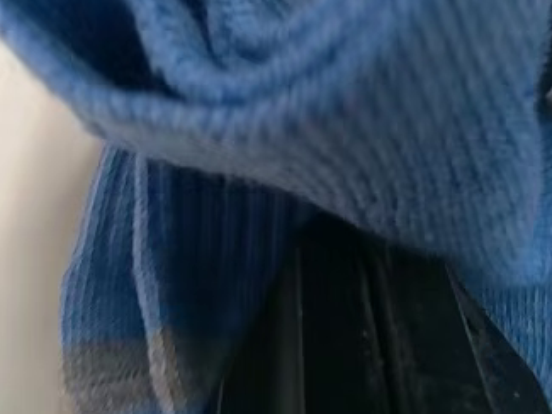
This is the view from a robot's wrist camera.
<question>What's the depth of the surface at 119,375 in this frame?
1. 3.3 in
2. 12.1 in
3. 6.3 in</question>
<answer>1. 3.3 in</answer>
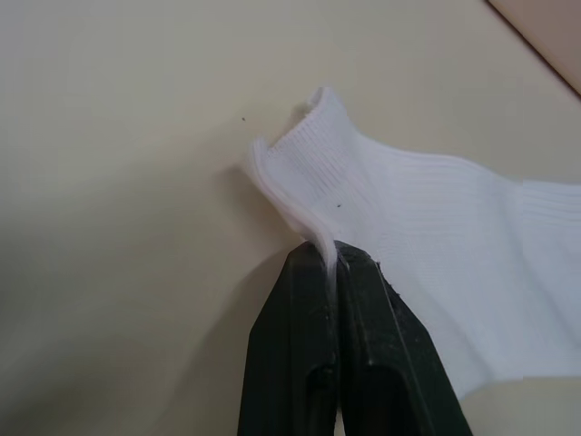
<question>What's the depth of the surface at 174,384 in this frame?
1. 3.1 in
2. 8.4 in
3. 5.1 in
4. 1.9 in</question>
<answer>1. 3.1 in</answer>
